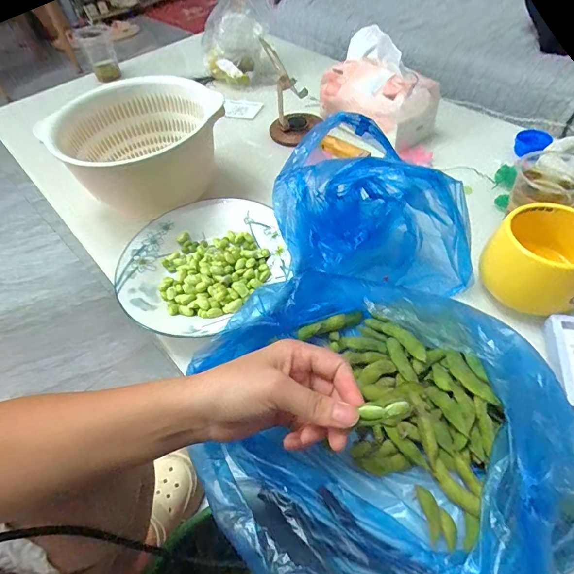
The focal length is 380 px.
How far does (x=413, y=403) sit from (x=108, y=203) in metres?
0.408

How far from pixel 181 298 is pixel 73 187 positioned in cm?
19.9

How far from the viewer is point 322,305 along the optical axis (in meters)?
0.375

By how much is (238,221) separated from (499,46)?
0.810 m

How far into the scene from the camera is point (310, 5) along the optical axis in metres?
1.094

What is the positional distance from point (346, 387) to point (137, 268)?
0.273 meters

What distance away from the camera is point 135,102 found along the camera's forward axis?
0.508m

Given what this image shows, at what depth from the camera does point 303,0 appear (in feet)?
3.608

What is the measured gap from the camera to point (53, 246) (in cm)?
105.7

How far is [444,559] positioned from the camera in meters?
0.246

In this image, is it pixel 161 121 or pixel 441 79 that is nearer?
pixel 161 121

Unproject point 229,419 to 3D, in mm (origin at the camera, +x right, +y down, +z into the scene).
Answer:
(-37, 87, 248)

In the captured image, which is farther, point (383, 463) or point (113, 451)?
point (383, 463)

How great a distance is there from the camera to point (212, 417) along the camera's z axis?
0.248 meters

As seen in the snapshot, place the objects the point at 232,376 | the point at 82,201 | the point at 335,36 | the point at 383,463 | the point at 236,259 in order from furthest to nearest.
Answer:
the point at 335,36
the point at 82,201
the point at 236,259
the point at 383,463
the point at 232,376

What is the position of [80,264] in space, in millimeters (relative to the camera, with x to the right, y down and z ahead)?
(-545, -58, 1001)

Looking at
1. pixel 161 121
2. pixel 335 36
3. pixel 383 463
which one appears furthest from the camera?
pixel 335 36

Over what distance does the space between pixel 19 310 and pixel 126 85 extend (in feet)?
2.339

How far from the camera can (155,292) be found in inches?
15.90

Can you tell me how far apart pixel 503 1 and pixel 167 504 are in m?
1.354

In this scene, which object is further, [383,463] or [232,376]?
[383,463]

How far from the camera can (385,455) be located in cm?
29.6

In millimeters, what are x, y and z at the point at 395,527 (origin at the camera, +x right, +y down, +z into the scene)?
(76, 167, 264)
